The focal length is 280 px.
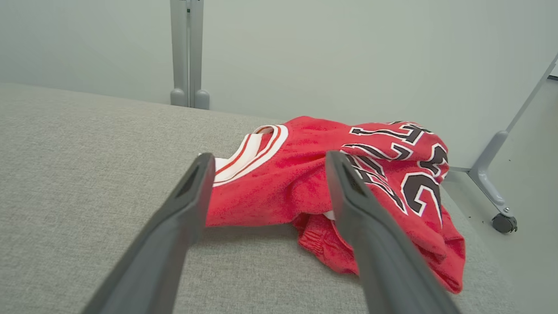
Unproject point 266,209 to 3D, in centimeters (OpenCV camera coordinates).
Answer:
(-1.0, 4.1, 22.1)

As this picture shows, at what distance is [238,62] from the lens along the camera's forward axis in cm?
60.6

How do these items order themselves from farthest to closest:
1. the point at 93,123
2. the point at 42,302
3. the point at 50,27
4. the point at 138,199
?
the point at 50,27
the point at 93,123
the point at 138,199
the point at 42,302

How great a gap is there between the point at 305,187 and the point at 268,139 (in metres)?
0.081

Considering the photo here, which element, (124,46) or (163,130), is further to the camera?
(124,46)

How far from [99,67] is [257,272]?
61.7cm

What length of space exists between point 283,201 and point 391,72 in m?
0.523

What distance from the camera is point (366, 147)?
247 mm

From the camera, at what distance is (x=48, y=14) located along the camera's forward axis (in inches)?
20.41

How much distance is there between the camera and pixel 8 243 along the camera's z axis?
0.649 feet

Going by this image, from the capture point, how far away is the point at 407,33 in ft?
1.902

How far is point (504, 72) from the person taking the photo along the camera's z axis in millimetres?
642

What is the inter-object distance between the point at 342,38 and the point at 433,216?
44.9 cm

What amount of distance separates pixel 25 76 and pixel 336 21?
73.6 cm

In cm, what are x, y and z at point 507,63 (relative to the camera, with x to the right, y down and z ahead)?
(50.9, -20.8, 62.8)

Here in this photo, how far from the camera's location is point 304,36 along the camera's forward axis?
57.6 centimetres

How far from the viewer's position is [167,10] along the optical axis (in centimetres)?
53.0

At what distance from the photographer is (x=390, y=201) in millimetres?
219

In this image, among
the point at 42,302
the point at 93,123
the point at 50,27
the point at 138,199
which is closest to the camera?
the point at 42,302

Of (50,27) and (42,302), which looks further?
(50,27)

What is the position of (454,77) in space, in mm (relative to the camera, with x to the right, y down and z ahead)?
(397, -181, 642)

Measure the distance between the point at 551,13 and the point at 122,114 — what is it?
0.829 m
